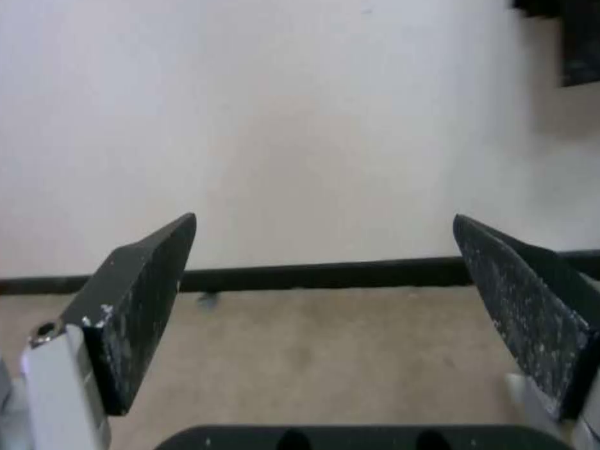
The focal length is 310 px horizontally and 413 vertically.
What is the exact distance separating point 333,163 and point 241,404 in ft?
1.278

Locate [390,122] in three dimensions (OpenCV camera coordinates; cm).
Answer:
(15.8, -13.4, 54.8)

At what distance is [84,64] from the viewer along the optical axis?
23.72 inches

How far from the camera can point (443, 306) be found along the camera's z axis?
0.635 m

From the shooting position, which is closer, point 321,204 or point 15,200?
point 321,204

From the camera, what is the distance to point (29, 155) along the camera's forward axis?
29.05 inches

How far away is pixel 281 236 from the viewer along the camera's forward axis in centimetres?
70.9

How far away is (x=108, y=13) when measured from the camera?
1.802 feet

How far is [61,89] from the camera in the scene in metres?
0.638

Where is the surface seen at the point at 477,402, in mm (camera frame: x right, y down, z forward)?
(291, 218, 509)

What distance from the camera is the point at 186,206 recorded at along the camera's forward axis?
715 mm

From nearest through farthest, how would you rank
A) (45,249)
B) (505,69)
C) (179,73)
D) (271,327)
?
(505,69), (179,73), (271,327), (45,249)

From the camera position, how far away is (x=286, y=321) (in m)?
0.705

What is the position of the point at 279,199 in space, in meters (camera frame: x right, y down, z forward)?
(-0.042, -0.040, 0.664)

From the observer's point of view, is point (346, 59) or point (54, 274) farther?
point (54, 274)

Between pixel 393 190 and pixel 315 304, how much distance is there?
0.854 feet

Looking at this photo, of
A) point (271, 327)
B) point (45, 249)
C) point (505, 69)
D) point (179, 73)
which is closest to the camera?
point (505, 69)

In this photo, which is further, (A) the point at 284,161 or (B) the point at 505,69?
(A) the point at 284,161

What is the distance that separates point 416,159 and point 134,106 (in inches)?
21.70

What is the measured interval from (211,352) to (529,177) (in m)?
0.675

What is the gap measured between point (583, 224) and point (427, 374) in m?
0.344

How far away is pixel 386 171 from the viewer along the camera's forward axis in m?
0.591

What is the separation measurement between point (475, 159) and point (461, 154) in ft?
0.085
